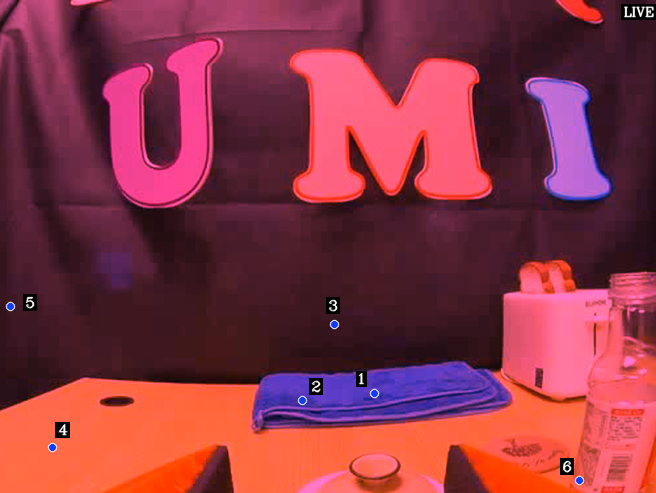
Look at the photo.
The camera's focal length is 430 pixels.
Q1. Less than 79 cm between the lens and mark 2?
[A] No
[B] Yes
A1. [B] Yes

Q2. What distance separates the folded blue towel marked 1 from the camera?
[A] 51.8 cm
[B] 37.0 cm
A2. [A] 51.8 cm

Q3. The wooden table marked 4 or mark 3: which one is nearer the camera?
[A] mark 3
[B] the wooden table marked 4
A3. [B] the wooden table marked 4

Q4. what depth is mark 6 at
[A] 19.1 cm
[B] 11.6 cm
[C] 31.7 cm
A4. [A] 19.1 cm

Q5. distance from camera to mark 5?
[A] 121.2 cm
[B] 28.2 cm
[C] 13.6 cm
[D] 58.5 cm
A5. [D] 58.5 cm

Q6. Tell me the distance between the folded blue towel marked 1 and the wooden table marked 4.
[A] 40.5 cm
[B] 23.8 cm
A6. [A] 40.5 cm

